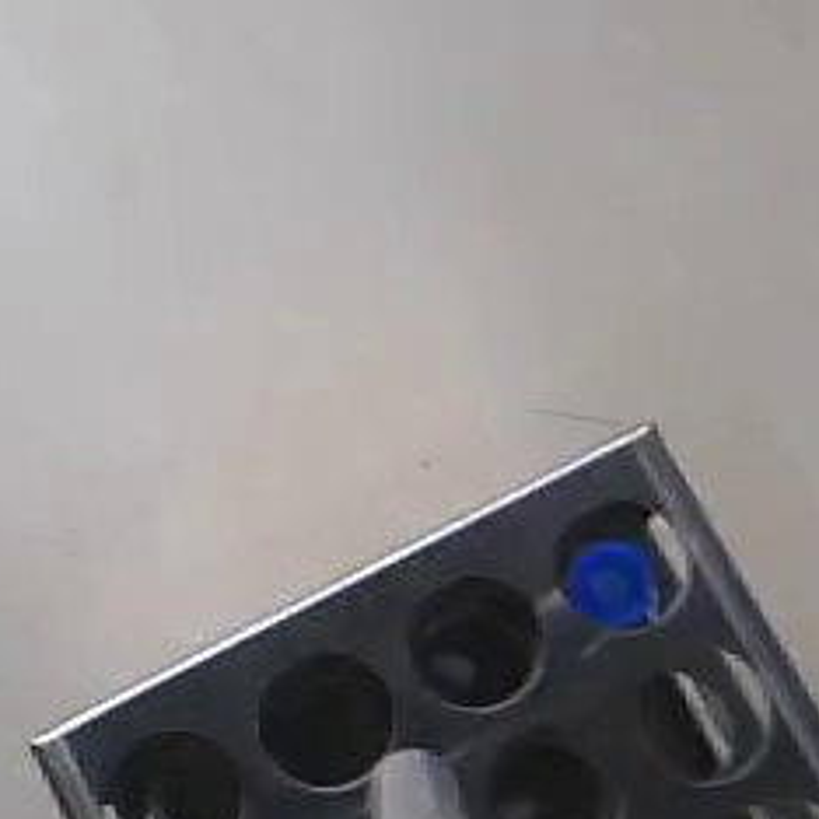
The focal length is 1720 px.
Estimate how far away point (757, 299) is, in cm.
36.9
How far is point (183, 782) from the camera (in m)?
0.264
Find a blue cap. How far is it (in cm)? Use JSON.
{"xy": [610, 575], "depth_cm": 26.8}
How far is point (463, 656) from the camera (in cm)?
26.9
